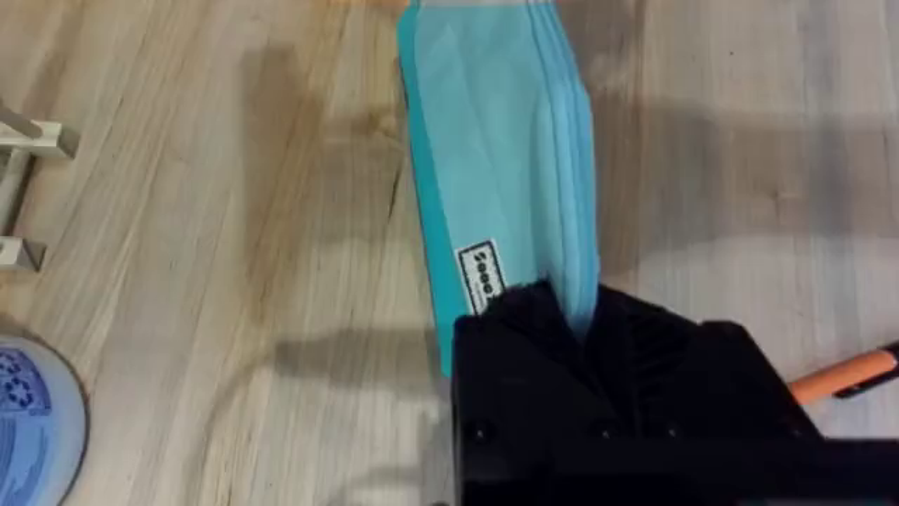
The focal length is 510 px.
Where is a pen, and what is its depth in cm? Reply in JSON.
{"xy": [847, 375], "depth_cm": 25.0}
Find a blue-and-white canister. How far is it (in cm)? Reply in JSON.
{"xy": [30, 413], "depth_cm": 22.1}
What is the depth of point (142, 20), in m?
0.319
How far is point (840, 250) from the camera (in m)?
0.274
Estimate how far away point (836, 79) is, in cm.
30.1
